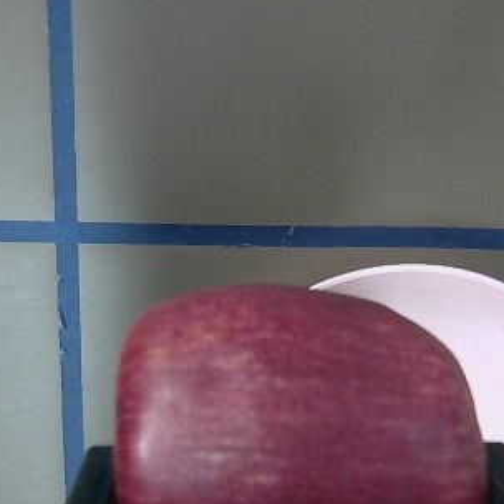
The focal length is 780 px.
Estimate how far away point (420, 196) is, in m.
0.352
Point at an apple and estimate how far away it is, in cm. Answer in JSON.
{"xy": [299, 456], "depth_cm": 12.5}
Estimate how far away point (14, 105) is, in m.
0.333
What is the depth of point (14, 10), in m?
0.321
